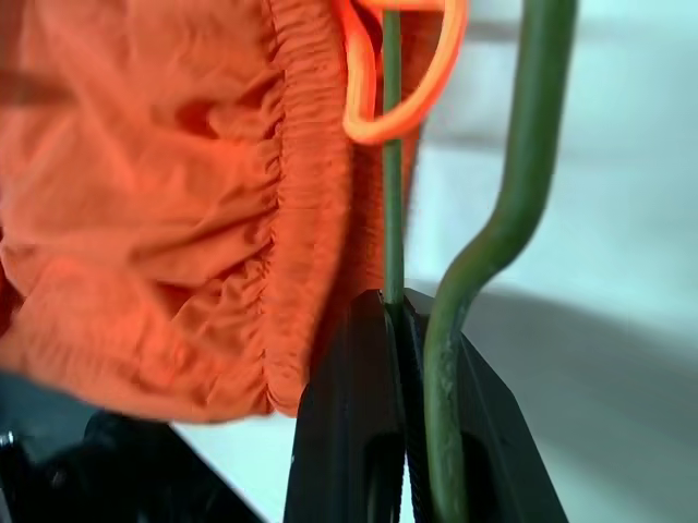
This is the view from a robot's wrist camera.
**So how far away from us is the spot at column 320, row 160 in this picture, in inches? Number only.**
3.9

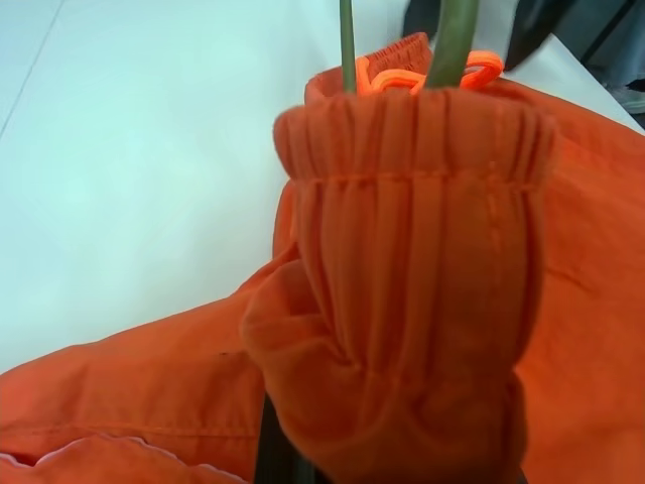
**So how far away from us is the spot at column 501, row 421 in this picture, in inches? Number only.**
2.4

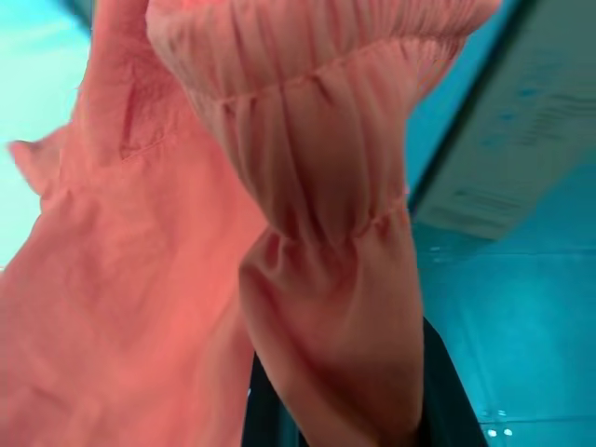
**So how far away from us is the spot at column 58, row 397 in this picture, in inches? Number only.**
5.7

